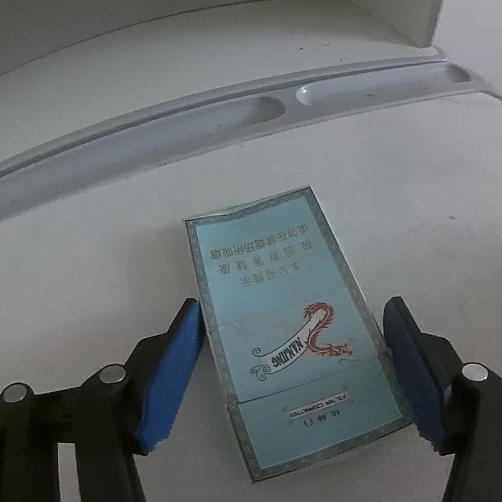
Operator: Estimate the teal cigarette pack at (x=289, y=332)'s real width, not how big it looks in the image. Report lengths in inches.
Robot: 2.2 inches
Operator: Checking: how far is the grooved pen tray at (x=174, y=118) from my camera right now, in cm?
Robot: 19.9 centimetres
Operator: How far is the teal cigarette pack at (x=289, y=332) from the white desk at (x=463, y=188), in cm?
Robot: 12.6 centimetres
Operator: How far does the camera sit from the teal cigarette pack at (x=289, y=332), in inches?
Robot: 4.5 inches
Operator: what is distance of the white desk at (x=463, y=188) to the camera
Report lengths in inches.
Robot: 7.0 inches
